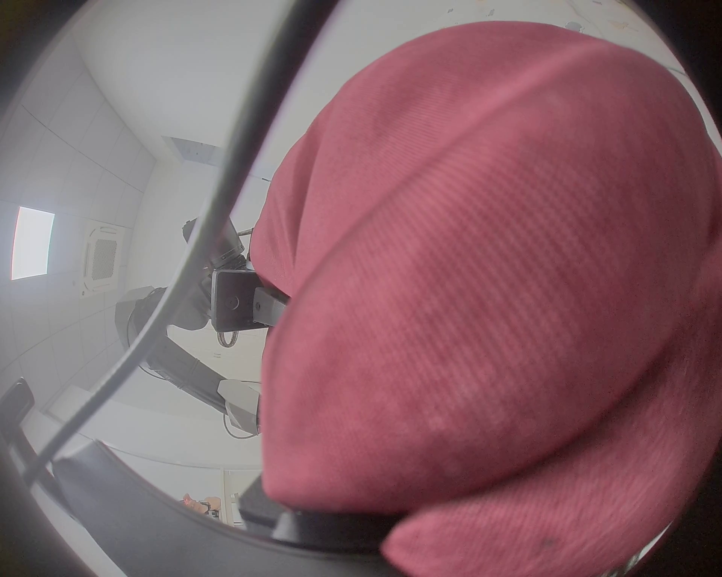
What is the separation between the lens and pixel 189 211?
240.2 centimetres

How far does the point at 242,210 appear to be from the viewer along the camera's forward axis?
2.924 metres

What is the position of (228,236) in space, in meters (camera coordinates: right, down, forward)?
(-0.154, -0.062, 0.196)

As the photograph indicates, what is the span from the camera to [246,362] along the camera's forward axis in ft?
8.778

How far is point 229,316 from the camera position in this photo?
0.140 metres

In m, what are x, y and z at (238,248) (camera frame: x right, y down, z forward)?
(-0.143, -0.048, 0.204)

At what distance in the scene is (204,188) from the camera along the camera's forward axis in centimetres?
244.8

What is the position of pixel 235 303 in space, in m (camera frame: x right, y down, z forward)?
(-0.101, 0.012, 0.142)

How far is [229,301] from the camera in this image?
139mm

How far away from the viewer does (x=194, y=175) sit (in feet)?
7.659

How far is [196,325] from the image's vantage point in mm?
214

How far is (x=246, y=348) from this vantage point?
8.806ft
